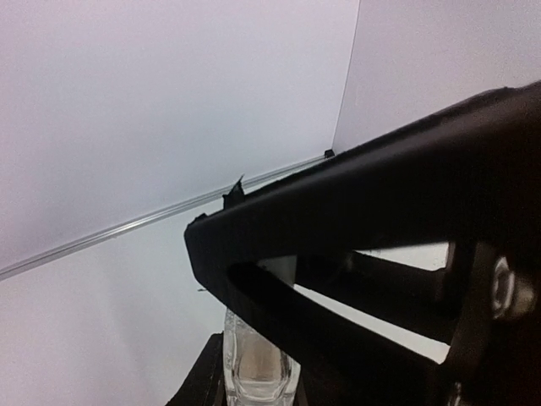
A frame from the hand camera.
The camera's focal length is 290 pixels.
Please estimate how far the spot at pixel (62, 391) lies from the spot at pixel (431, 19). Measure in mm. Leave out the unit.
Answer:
964
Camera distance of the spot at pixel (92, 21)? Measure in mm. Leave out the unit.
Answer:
325
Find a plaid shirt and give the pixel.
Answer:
No plaid shirt visible
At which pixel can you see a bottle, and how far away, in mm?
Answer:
(258, 359), 69 mm
